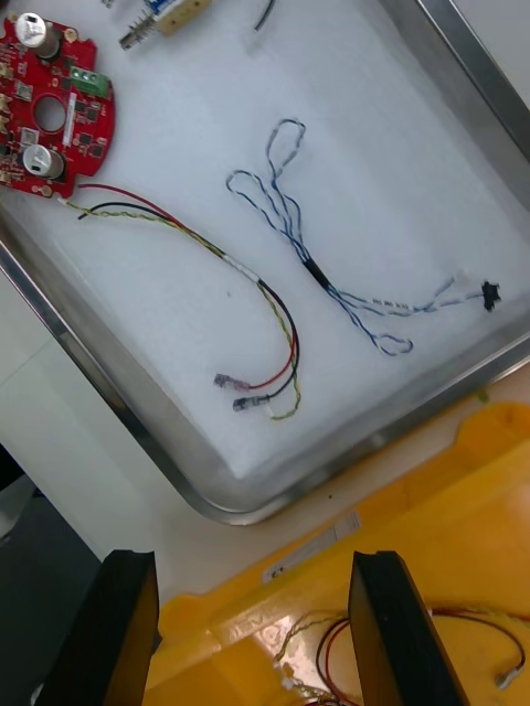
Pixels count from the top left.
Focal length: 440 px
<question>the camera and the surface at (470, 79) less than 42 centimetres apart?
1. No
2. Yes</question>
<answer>2.</answer>
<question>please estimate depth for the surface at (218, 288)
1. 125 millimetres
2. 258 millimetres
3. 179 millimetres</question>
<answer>2.</answer>
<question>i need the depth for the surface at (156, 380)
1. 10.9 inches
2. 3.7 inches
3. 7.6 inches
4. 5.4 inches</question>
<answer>1.</answer>
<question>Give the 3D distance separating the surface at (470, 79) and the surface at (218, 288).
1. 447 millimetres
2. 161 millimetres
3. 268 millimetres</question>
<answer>2.</answer>
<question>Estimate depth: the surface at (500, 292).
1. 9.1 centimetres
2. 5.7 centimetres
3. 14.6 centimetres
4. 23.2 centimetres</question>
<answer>4.</answer>
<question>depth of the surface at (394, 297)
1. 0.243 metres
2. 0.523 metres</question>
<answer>1.</answer>
